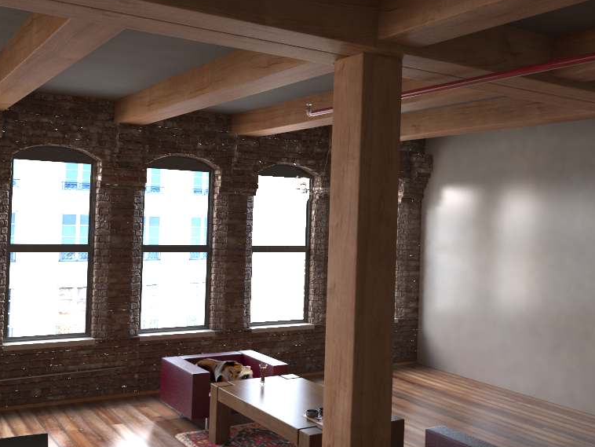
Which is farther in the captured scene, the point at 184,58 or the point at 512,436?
the point at 512,436

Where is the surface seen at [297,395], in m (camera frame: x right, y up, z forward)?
(0.00, -1.53, 6.23)

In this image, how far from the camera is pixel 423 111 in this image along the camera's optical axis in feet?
25.7

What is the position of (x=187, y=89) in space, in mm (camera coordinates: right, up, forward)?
(-967, 1179, 6114)

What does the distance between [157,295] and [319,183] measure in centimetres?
293

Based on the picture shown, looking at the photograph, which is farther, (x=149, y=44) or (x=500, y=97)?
(x=500, y=97)

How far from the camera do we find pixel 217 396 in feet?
21.3

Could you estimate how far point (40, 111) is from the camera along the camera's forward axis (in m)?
7.54

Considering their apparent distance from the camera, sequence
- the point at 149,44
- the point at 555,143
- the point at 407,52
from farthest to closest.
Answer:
1. the point at 555,143
2. the point at 149,44
3. the point at 407,52

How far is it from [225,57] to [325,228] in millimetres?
4404

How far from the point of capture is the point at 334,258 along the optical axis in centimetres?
410

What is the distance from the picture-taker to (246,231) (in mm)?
8921

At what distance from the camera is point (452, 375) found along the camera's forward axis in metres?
9.69

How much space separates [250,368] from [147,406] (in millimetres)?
1226

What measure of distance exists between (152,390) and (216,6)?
6.00 meters

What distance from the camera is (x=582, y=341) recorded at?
799 cm

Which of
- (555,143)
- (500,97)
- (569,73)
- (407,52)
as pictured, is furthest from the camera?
(555,143)

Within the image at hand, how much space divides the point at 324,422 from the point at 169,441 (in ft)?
9.67

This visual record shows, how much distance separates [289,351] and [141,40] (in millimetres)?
5279

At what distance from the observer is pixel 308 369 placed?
372 inches

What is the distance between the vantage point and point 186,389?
6.89 meters

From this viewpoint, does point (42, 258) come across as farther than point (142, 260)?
No

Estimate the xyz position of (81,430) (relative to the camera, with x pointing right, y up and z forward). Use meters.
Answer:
(-2.09, -2.00, 6.86)
